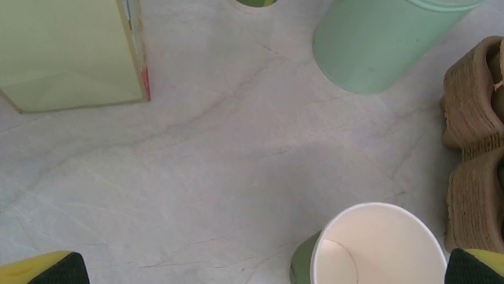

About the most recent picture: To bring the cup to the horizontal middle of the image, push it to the left.
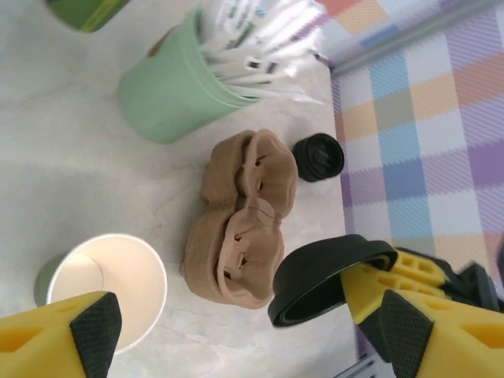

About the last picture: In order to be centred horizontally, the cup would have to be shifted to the right.
